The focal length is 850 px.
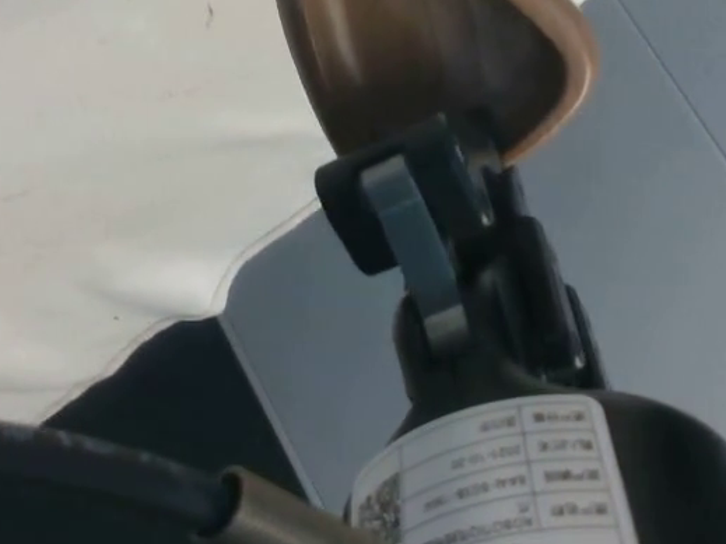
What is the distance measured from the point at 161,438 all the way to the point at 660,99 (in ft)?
3.232

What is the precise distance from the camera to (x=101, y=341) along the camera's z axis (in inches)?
26.36

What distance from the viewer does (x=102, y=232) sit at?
0.491 meters

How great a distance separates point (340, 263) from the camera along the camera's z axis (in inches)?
52.09

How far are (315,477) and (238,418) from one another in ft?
0.576

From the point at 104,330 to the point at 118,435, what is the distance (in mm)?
931

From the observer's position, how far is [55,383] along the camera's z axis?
0.715 metres

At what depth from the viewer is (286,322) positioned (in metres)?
1.381

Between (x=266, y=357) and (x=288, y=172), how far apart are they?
2.918ft

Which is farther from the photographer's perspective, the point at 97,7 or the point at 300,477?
the point at 300,477

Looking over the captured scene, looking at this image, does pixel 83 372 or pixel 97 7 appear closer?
pixel 97 7

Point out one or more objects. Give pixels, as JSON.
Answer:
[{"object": "brown cup", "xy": [414, 39]}]

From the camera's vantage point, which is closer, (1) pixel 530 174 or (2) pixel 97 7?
(2) pixel 97 7

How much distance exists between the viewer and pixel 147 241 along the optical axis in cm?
53.4

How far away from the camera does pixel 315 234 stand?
1.345 metres

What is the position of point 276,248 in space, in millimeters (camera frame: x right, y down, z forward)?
(-142, -39, 1387)

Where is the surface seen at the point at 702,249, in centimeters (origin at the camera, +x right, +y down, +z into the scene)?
(42.0, -2.8, 106.0)

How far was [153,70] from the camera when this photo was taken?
0.369 meters
